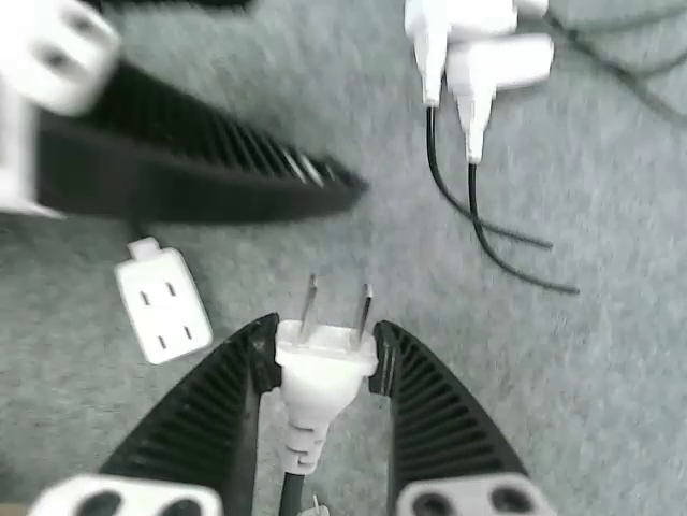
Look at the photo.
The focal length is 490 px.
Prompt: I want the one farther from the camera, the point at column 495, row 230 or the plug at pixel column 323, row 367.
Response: the point at column 495, row 230

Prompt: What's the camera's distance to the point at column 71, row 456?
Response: 24.2 cm

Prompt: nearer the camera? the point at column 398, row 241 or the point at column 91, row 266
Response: the point at column 91, row 266

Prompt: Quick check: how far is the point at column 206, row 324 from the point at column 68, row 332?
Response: 6.6 cm

